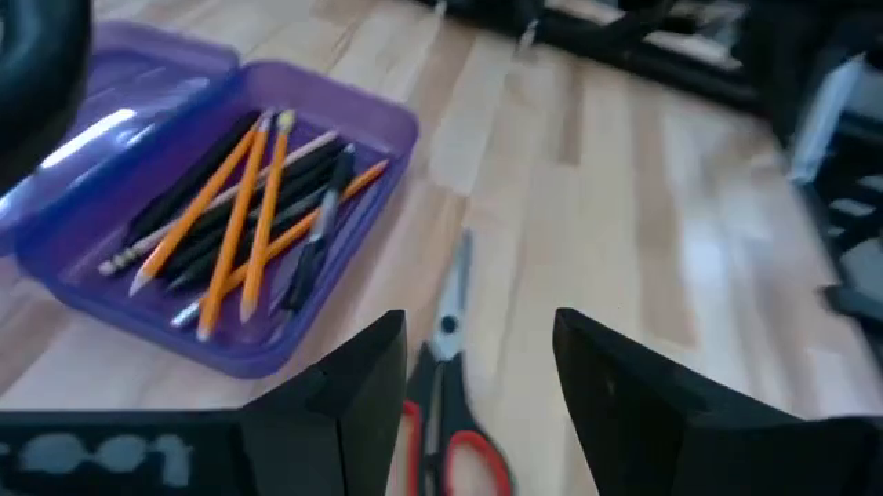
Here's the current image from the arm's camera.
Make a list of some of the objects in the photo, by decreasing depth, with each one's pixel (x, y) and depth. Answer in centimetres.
1. orange pencil: [286, 120]; 33.3 cm
2. orange pencil: [364, 179]; 31.6 cm
3. black pen: [160, 208]; 26.6 cm
4. black pen: [313, 254]; 26.5 cm
5. black pen: [206, 239]; 26.0 cm
6. red and black scissors: [442, 354]; 25.0 cm
7. black pen: [197, 273]; 24.6 cm
8. white pencil: [123, 259]; 24.2 cm
9. orange pencil: [149, 269]; 23.8 cm
10. purple plastic box: [62, 247]; 23.2 cm
11. orange pencil: [209, 316]; 22.9 cm

